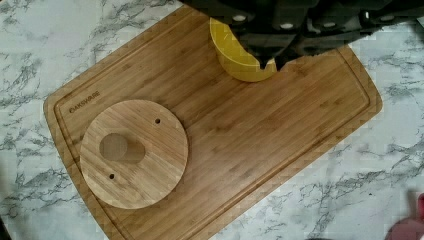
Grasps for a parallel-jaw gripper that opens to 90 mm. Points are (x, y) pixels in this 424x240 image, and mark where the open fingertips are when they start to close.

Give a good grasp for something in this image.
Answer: [[114, 171], [132, 129]]

